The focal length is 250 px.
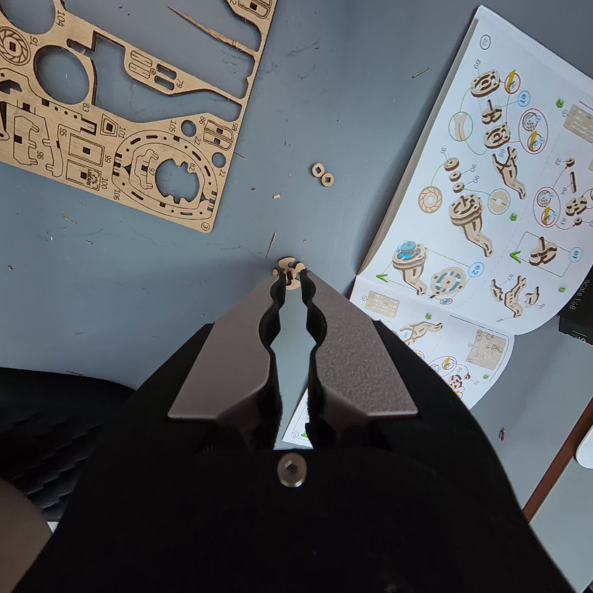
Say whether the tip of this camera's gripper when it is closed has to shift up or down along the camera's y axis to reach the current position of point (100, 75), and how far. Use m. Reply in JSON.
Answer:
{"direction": "up", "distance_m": 0.098}

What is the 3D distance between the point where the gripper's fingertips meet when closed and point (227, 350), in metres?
0.08

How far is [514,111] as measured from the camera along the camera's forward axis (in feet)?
0.47

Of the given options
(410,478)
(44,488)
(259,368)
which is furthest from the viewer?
(44,488)

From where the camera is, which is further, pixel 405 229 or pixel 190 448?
pixel 405 229

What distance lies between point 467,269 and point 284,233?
0.12 meters

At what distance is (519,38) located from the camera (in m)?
0.13

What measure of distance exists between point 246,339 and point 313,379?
28 millimetres

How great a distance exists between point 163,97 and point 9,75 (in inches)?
2.54

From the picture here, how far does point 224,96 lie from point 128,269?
11.4 cm

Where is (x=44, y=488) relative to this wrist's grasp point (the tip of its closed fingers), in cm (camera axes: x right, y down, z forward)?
(-18.2, 15.3, 2.8)

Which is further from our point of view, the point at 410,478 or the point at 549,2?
the point at 549,2

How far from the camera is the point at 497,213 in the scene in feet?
0.50

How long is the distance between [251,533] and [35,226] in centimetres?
19.4

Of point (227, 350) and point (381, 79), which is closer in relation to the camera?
point (227, 350)

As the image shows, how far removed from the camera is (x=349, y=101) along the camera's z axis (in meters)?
0.14

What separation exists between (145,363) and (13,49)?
17.3 cm

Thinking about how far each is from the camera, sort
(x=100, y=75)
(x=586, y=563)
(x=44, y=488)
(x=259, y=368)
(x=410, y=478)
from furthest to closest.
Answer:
1. (x=586, y=563)
2. (x=44, y=488)
3. (x=100, y=75)
4. (x=259, y=368)
5. (x=410, y=478)

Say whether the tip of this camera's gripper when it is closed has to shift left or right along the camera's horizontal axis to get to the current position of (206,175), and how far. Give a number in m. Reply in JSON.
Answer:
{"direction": "left", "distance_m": 0.049}

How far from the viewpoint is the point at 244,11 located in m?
0.12

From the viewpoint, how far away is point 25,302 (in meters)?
0.16

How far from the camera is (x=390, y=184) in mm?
154

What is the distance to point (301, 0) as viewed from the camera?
0.12m

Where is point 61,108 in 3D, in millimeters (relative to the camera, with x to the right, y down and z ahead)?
(-115, -92, 122)

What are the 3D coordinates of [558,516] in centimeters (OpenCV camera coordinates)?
(29.8, 25.0, 28.3)

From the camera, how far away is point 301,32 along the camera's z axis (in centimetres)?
12.7

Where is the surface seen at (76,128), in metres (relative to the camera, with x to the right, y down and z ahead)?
(-0.111, -0.084, 0.125)
